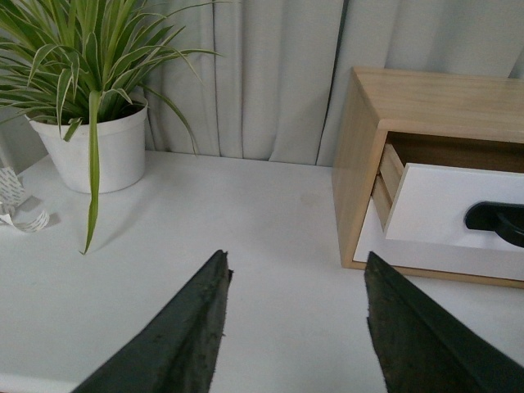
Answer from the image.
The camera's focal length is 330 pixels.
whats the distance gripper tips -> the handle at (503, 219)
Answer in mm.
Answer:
262 mm.
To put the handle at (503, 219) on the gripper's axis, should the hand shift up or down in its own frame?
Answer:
Down.
